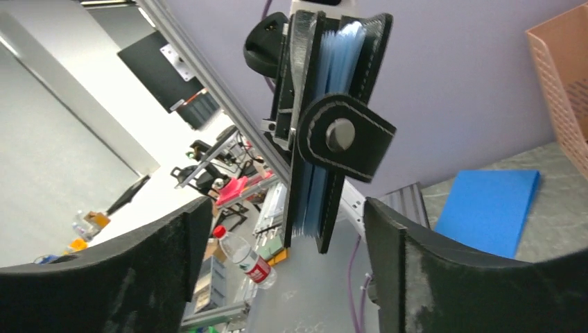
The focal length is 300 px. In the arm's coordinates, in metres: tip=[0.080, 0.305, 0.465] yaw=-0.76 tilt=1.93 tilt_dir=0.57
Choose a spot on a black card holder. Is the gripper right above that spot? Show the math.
Black card holder: pixel (353, 161)
Going straight down, the gripper lands: below the picture
Offset right in the picture ~ 0.041 m
Offset up in the picture ~ -0.034 m, after correcting for the viewing angle (in raw pixels, the point is above the landing spot)
Picture right, in the arm's axes = (cos(yaw), sin(yaw)) = (cos(-0.76), sin(-0.76)) = (0.725, -0.689)
Picture up, in the arm's axes = (-sin(yaw), cos(yaw)) = (0.689, 0.725)
Move = offset right * picture right + offset up * picture up = 0.041 * (0.725, -0.689) + (-0.034) * (0.689, 0.725) = (0.006, -0.053) m
Target = tip + move = (0.080, 0.305) + (0.006, -0.053) = (0.086, 0.252) m
Distance to move = sqrt(0.006**2 + (-0.053)**2) = 0.053 m
Lined up (within 0.02 m)? 0.053 >= 0.02, so no
